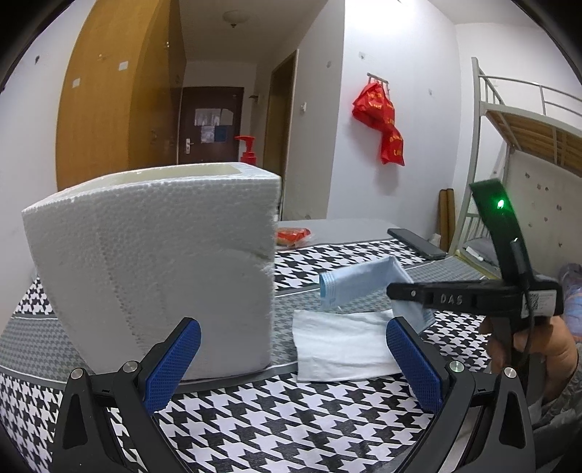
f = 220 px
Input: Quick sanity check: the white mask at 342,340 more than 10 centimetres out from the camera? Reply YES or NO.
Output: YES
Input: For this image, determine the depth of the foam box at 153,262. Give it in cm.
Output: 10.6 centimetres
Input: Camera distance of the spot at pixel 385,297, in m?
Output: 0.297 metres
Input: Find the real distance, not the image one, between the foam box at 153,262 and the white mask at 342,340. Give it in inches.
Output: 7.0 inches
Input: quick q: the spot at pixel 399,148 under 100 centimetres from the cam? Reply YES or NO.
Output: NO
